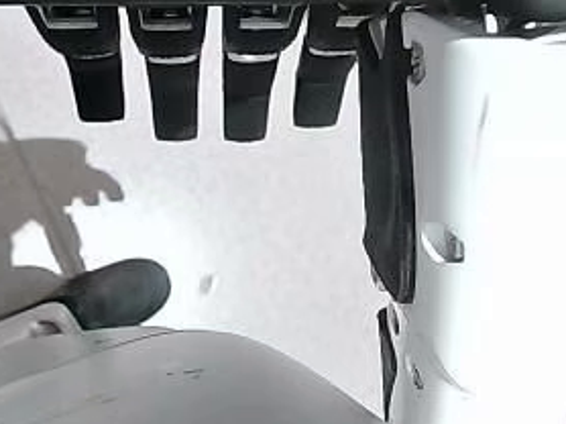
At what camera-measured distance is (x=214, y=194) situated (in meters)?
0.611

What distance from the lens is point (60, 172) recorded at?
0.560 m

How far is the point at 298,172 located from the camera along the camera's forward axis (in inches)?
25.08

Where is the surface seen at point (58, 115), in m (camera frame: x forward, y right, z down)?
(0.561, -0.198, -0.085)

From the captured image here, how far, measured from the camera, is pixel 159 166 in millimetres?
594

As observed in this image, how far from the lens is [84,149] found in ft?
1.869

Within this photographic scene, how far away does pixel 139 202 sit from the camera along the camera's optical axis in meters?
0.587

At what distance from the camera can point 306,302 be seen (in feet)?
2.108

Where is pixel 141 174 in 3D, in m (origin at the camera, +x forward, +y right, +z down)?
(0.588, -0.129, -0.034)

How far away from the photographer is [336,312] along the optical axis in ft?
2.144

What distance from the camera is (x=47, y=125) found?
1.834 feet
